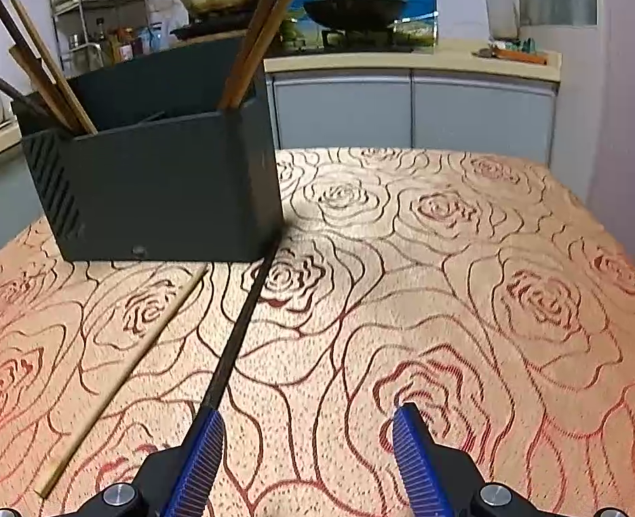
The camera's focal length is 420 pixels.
Of the pair point (220, 3) and point (380, 280), the one farther out is point (220, 3).
Depth-wise, of point (279, 311) and point (279, 446), the nearer is point (279, 446).
How much farther point (60, 73) is than point (557, 503) from the camera: 13 cm.
